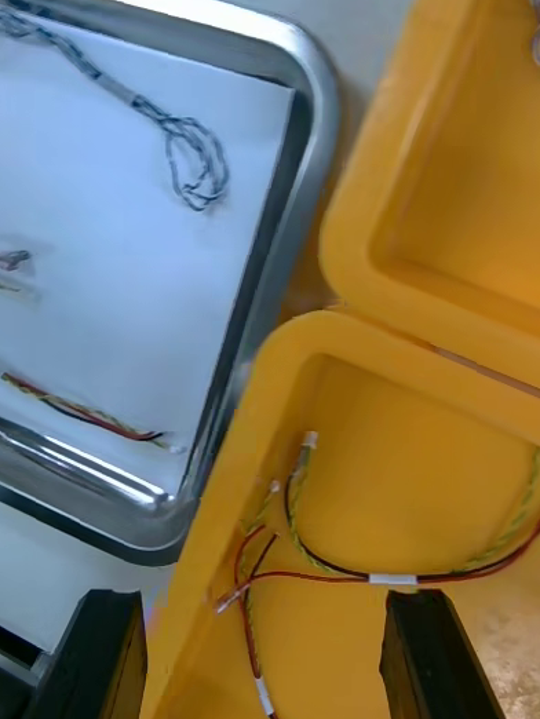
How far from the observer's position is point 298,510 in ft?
0.916

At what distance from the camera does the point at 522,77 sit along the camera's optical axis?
211 millimetres

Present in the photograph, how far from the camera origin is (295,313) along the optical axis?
0.830 feet

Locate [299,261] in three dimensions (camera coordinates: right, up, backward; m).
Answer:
(0.012, 0.040, -0.222)

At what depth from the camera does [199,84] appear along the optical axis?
0.238 meters

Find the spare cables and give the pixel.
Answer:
(402, 577)

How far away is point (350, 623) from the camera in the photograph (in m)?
0.288

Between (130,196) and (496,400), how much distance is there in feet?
0.613

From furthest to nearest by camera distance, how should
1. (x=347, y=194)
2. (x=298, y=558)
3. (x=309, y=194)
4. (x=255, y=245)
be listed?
(x=298, y=558)
(x=255, y=245)
(x=309, y=194)
(x=347, y=194)

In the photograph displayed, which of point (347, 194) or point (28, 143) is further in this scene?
point (28, 143)

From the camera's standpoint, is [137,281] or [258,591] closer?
[137,281]

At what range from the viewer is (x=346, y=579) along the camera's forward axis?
0.280 meters

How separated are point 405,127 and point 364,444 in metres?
0.148

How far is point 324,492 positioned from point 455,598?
83 millimetres

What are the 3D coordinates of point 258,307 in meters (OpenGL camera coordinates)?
(-0.005, 0.022, -0.229)

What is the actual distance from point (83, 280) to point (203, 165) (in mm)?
86

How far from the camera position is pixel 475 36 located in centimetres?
21.1

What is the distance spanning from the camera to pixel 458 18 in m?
0.157
